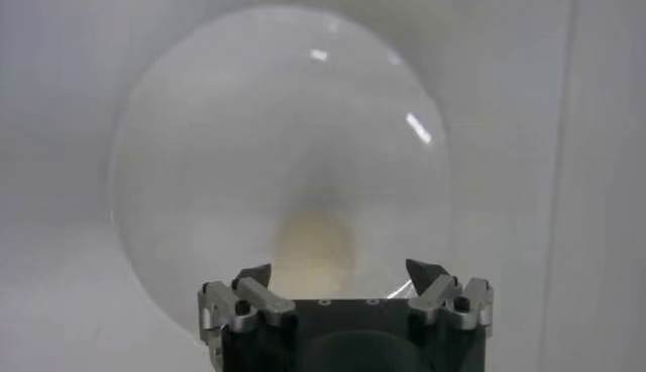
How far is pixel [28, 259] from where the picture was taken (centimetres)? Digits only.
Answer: 26.0
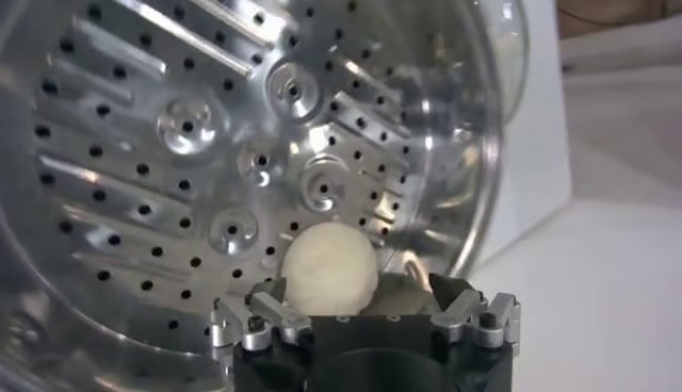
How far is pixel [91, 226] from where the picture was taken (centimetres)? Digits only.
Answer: 20.0
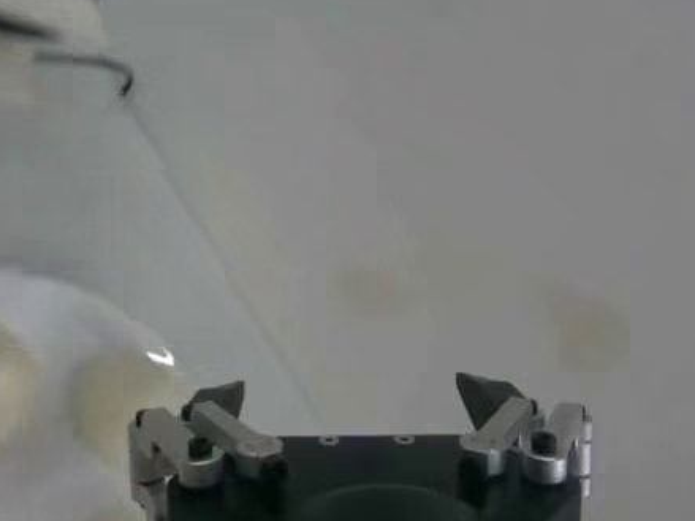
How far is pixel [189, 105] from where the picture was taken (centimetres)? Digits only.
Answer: 63.8
